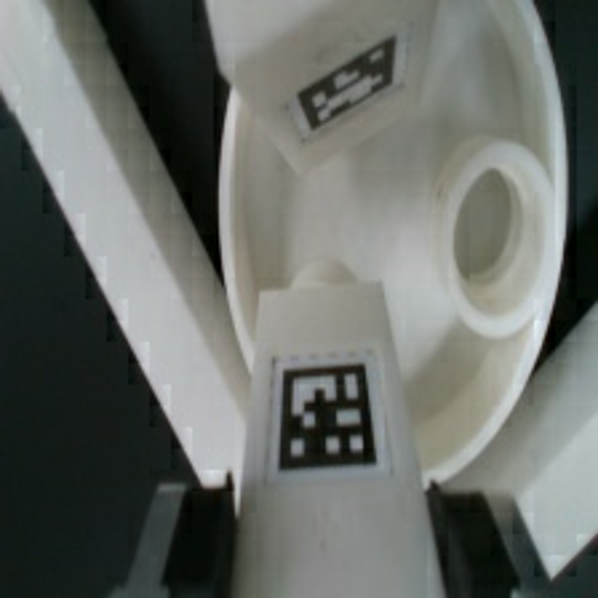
What's the distance from my viewpoint to the spot at 113,276? I need it in mm. 139
Report the point-to-point distance between the spot at 468,126 and the spot at 254,297. I need it in mm. 80
Can you tell me whether the spot at 150,449 or the spot at 468,126 is closer to the camera? spot at 468,126
What's nearer the camera in this picture, the spot at 233,225 or the spot at 124,343? spot at 233,225
How far are the spot at 233,225 and the spot at 150,449 from each other? I need it in mm. 78
